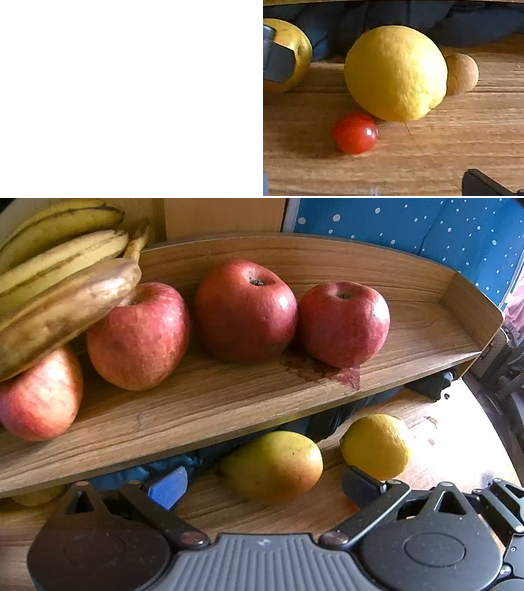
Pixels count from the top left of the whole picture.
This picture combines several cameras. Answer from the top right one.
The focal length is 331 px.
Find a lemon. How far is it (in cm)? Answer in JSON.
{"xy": [395, 72], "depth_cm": 17.0}
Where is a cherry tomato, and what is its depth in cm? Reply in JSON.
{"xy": [355, 132], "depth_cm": 18.1}
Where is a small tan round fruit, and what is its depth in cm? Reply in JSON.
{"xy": [462, 75], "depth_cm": 19.8}
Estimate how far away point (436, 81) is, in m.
0.171
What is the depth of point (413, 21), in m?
0.211
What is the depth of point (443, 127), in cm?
19.8
